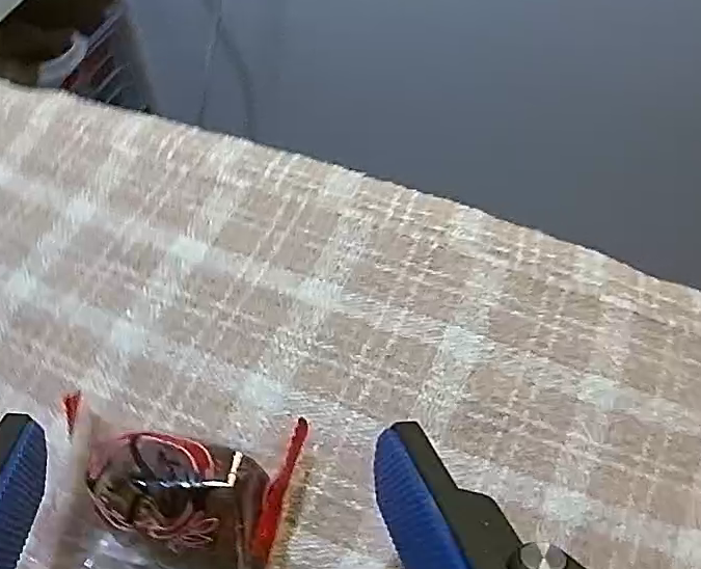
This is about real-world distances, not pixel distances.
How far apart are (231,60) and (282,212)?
0.602 metres

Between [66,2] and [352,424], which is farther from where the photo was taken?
[66,2]

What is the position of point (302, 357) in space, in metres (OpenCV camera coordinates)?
(-0.015, 0.023, 0.199)

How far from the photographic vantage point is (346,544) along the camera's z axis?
0.169m

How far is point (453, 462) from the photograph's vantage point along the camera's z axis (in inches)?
7.17

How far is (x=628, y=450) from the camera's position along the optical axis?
0.183 metres

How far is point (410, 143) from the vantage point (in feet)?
2.516

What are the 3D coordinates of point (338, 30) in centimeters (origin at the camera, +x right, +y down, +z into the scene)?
(-0.5, -27.8, 66.9)

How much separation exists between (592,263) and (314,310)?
10.2 cm

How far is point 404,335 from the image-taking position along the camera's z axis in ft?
0.668

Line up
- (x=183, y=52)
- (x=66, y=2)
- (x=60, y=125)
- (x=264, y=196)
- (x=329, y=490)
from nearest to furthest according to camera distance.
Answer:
1. (x=329, y=490)
2. (x=264, y=196)
3. (x=60, y=125)
4. (x=66, y=2)
5. (x=183, y=52)

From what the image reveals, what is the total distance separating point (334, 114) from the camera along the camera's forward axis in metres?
0.775

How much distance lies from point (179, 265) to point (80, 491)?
8.5 cm

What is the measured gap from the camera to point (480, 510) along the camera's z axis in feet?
0.309

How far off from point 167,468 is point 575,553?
118 millimetres

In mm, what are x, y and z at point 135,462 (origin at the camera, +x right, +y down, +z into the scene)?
(-51, 44, 145)

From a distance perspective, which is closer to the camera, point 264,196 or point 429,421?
point 429,421

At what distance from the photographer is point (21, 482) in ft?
0.300

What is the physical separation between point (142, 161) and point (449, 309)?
132 mm

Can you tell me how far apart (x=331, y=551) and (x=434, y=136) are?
0.636m

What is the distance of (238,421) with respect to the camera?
0.187 meters

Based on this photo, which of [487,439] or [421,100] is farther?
[421,100]

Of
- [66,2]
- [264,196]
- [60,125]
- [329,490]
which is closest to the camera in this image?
[329,490]
